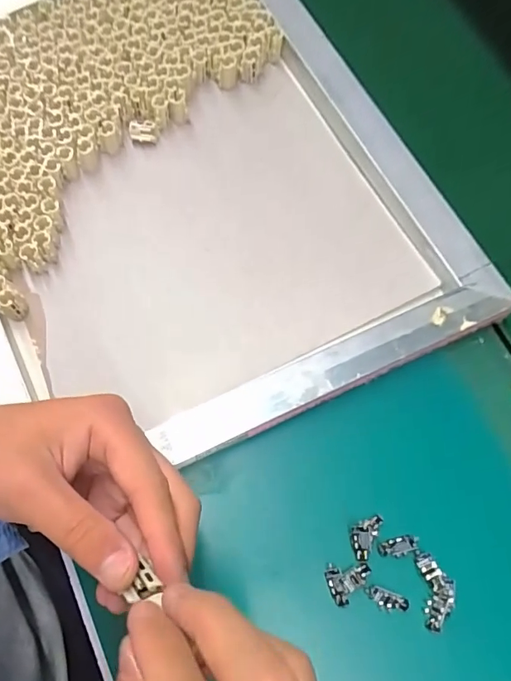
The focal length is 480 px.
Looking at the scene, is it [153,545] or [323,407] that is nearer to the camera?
[153,545]

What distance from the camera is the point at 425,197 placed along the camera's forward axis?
1.351 feet

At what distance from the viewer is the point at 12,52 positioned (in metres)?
0.462

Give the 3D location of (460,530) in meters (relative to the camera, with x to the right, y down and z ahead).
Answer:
(0.140, 0.135, 0.334)

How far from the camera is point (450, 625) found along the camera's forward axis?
31.5 centimetres

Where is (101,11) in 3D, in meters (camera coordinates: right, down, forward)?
(-0.143, -0.283, 0.486)

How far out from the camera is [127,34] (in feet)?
1.567

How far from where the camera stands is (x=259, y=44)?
0.468 meters

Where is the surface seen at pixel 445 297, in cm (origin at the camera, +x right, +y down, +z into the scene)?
(13.0, -2.3, 37.4)

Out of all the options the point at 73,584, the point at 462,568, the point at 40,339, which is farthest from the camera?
the point at 40,339

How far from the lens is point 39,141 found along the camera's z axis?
1.367 ft

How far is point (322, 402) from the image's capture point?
0.348 metres

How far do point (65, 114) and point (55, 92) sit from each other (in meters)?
0.029

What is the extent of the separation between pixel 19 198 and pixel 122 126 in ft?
0.365

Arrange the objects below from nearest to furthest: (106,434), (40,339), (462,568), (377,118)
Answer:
(106,434) → (462,568) → (40,339) → (377,118)

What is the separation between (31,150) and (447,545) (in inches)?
17.29

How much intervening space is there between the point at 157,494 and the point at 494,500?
258mm

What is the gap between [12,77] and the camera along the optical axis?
44.5 centimetres

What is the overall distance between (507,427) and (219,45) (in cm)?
39.0

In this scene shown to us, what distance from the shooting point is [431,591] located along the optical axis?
299mm

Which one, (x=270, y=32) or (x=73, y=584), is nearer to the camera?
(x=73, y=584)

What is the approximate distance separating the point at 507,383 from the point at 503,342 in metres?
0.031

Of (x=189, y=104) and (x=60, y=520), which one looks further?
(x=189, y=104)
